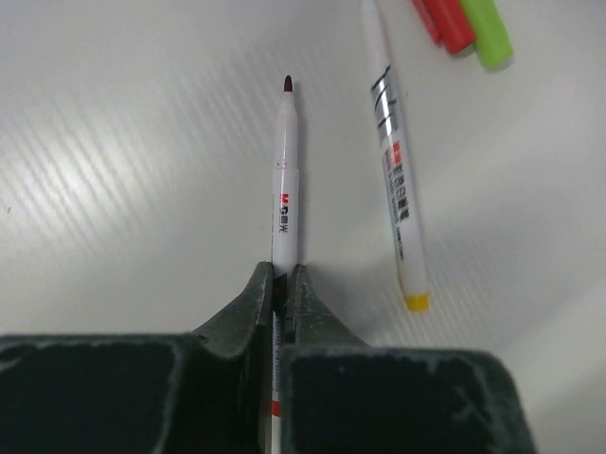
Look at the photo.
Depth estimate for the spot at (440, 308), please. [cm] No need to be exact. Depth: 16 cm.
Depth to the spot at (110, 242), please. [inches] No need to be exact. Maybe 6 in.
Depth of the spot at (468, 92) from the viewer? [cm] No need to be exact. The spot at (468, 92) sits about 15 cm away.
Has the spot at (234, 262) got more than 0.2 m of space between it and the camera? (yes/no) No
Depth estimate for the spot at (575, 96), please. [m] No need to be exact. Estimated at 0.15 m.
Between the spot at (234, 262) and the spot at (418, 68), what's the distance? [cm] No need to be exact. Looks like 11 cm.
